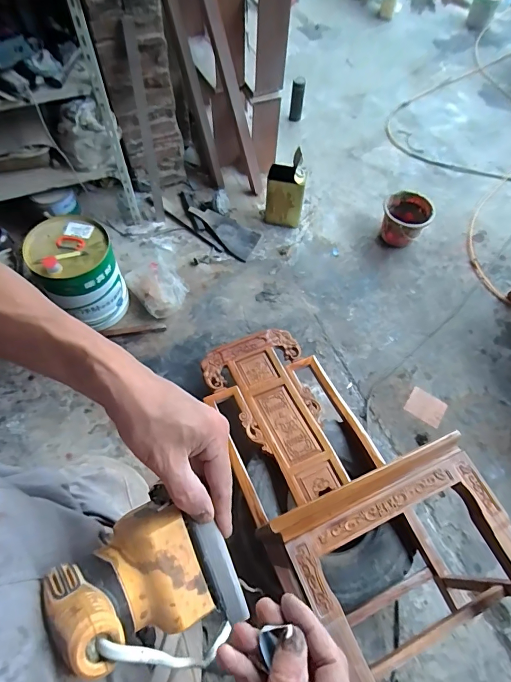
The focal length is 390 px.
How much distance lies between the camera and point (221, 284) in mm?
1648

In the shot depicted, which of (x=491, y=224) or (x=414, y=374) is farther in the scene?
(x=491, y=224)

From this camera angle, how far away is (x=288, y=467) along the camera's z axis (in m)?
1.12

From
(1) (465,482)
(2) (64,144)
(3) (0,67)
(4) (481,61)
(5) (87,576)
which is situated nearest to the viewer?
(5) (87,576)

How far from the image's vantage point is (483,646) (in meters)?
1.09

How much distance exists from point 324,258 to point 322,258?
12mm

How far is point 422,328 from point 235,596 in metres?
1.45

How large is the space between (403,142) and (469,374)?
4.294 feet

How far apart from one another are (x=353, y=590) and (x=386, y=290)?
3.638 feet

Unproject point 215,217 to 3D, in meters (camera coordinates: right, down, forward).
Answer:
(-0.176, -0.546, 1.749)

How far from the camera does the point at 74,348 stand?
0.951 ft

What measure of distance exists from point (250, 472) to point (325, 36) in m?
2.51

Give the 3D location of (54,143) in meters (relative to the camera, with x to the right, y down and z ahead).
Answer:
(-0.744, -0.729, 1.462)

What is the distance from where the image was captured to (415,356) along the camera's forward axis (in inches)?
59.94

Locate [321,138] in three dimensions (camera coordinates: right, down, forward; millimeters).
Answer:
(330, -1015, 1985)

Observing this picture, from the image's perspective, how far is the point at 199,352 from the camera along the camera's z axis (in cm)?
151.1

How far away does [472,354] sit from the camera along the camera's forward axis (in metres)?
1.54

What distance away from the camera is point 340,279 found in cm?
169.7

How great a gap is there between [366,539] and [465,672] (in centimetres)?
42.0

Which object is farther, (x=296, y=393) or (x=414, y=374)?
(x=414, y=374)

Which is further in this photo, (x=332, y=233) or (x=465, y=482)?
(x=332, y=233)

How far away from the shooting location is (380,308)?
1607 mm

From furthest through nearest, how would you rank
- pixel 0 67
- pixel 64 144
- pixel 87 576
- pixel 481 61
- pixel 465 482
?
pixel 481 61 → pixel 64 144 → pixel 0 67 → pixel 465 482 → pixel 87 576
